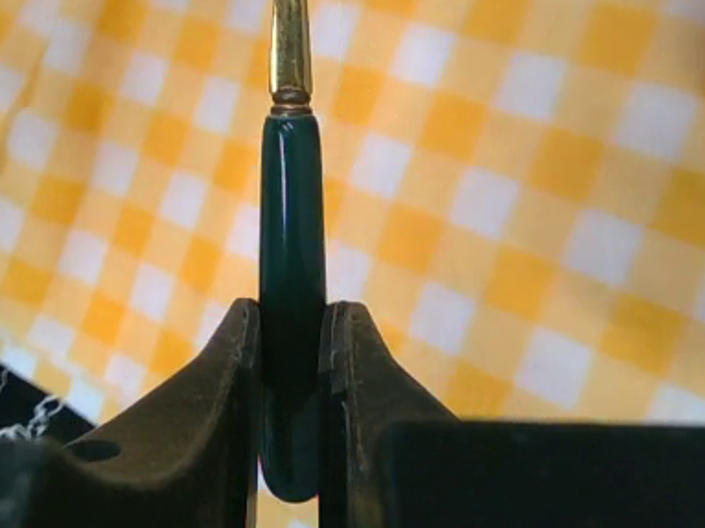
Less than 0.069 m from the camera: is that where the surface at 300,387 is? No
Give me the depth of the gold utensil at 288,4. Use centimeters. About 13.3 cm
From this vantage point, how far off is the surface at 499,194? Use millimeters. About 300 mm
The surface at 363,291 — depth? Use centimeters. About 32.6 cm
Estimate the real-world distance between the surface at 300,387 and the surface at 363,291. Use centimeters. About 18.6 cm
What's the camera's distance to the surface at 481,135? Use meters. About 0.304 m
